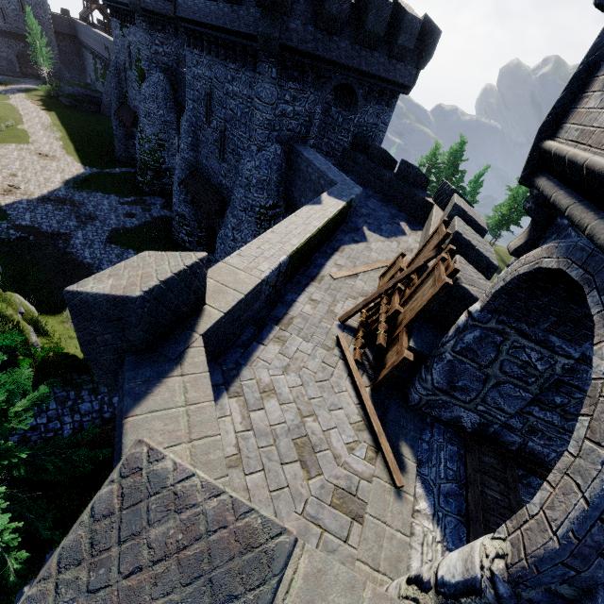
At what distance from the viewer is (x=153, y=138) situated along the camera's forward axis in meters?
28.8

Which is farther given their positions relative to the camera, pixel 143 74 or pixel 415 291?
pixel 143 74

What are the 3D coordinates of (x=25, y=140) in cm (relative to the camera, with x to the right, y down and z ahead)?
(-3054, -1790, 3341)

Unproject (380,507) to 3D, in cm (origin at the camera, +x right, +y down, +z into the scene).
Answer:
(109, 283, 416)

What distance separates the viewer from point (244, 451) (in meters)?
4.34

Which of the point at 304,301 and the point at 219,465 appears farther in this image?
the point at 304,301

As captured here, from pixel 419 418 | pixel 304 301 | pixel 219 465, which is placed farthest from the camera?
pixel 304 301

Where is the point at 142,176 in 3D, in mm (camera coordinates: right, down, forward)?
(-16445, -12855, 31047)

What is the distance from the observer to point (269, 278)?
248 inches

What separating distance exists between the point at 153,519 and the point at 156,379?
6.53 feet

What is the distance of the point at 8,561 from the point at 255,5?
1918 cm

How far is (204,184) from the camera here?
20.4 metres

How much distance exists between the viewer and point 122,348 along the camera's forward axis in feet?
13.2

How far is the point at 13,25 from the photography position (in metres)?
51.8

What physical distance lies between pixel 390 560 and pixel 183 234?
25142 mm

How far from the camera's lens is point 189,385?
12.5ft

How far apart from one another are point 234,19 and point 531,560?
19.2 meters

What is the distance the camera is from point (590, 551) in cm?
160

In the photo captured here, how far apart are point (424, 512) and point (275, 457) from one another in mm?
2268

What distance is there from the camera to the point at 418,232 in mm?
13102

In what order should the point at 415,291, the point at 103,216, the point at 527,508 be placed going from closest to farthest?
the point at 527,508 → the point at 415,291 → the point at 103,216

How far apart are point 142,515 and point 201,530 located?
1.34ft
